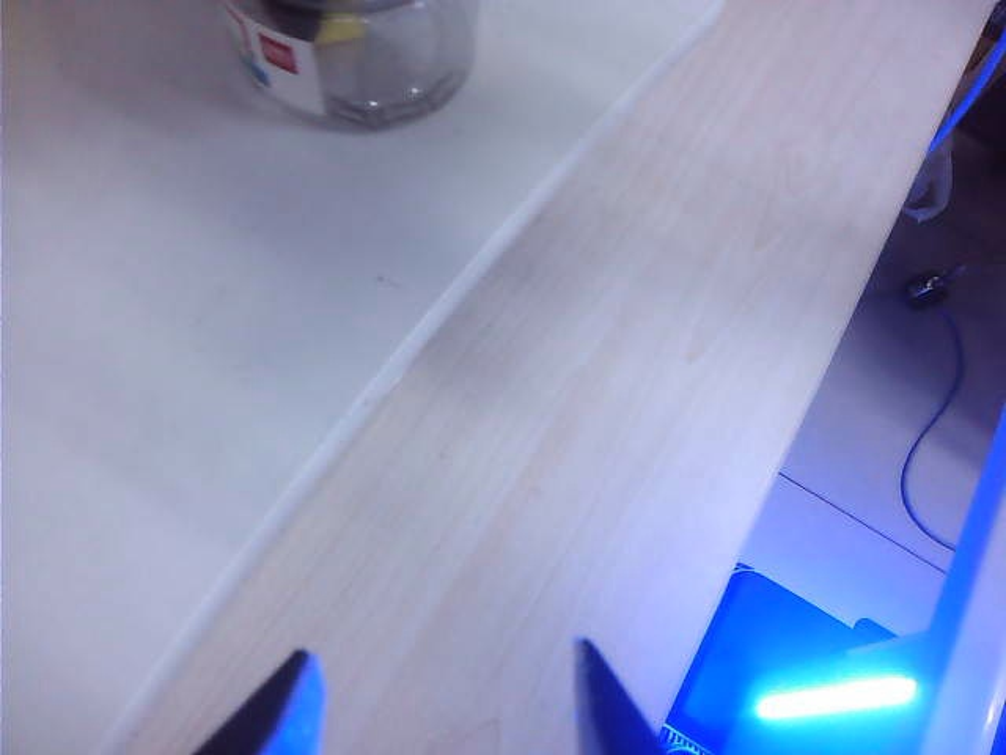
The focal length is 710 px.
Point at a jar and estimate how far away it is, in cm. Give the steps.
Pixel: (371, 63)
Opposite edges: (244, 63), (470, 63)
Apparent size = 470 - 244 = 226 px
Real size ~ 8.8 cm
Depth = focal length * real size / apparent size = 710 * 8.8 / 226 = 27.6 cm
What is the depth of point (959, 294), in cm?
132.8
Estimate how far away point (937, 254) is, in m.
1.355
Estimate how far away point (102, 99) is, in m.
0.277
